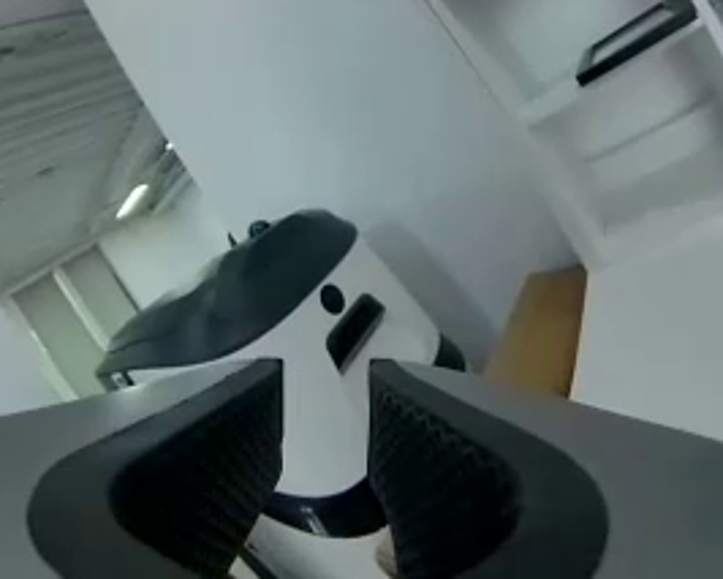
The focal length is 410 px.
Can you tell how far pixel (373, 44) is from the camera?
0.770 meters
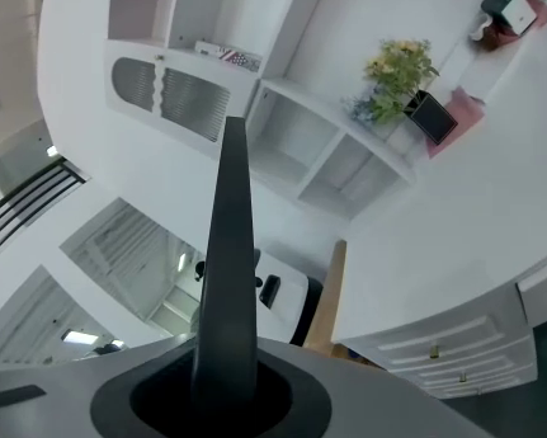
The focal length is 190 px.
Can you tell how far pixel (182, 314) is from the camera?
5.779 meters
